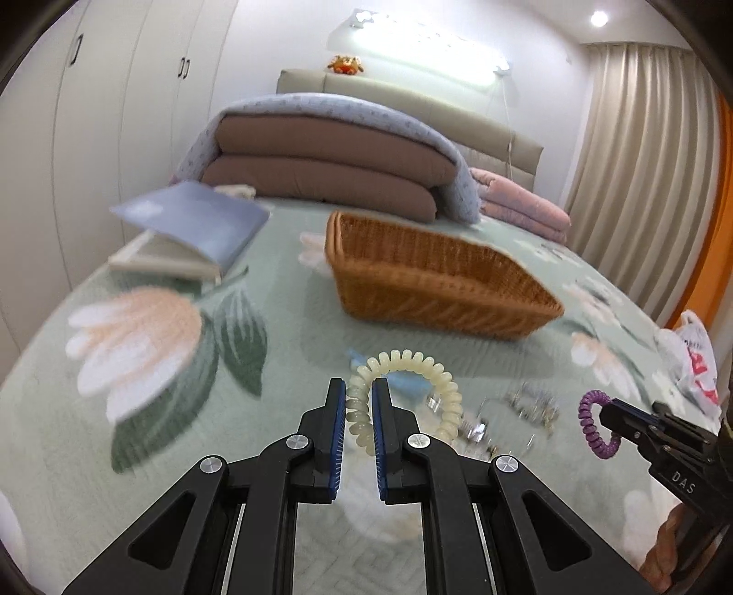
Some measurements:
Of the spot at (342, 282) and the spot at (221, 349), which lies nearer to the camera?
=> spot at (221, 349)
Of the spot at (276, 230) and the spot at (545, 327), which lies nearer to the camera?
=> spot at (545, 327)
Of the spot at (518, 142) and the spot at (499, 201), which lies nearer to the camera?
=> spot at (499, 201)
